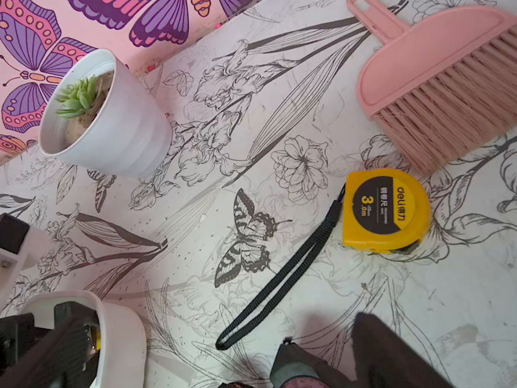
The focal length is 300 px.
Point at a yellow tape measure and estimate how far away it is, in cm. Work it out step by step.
Location: (385, 206)
Opposite edges: (386, 252), (387, 169)
Apparent span = √((387 − 386)² + (252 − 169)²) = 83 px
Real span ≈ 5.5 cm
Depth = focal length × real span / apparent span = 300 × 5.5 / 83 = 19.9 cm
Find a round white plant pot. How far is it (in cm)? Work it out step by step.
Location: (123, 147)
Opposite edges: (93, 169), (126, 67)
Apparent span = √((126 − 93)² + (169 − 67)²) = 107 px
Real span ≈ 11.2 cm
Depth = focal length × real span / apparent span = 300 × 11.2 / 107 = 31.4 cm
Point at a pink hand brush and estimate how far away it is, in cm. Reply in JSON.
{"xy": [462, 74], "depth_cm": 23.1}
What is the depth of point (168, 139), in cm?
39.2
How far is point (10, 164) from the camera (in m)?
0.67
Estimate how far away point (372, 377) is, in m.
0.09
